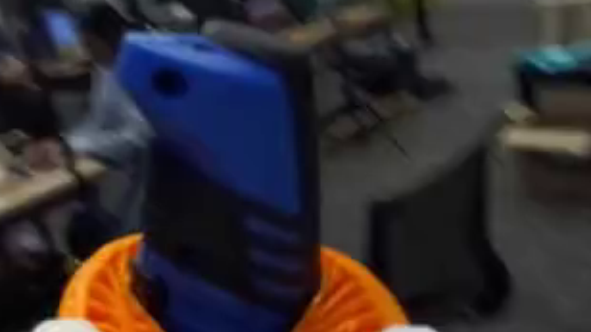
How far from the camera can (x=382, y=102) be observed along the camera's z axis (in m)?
4.938

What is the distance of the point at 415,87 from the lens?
4943mm

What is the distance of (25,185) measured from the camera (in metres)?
2.325

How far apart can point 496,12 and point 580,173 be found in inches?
96.71

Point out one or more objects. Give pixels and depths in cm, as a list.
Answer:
- screwdriver [223, 240]: 16.7 cm

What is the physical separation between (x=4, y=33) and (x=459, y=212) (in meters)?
4.655

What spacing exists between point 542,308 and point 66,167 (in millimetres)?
1740

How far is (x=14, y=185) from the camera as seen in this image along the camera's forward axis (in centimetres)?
235.1

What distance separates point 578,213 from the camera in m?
3.173

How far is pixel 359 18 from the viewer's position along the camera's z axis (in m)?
5.011

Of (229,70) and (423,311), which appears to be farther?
(423,311)

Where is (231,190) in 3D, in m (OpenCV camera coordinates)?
(-0.015, 0.006, 0.166)

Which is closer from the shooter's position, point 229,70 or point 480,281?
point 229,70

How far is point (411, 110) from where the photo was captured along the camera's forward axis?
190.96 inches

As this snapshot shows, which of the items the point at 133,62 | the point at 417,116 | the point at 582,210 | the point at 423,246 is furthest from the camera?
the point at 417,116

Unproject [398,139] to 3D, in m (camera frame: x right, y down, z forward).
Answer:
(0.613, -0.159, 4.377)

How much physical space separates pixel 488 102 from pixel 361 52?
896mm

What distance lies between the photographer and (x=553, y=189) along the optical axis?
3.322 metres
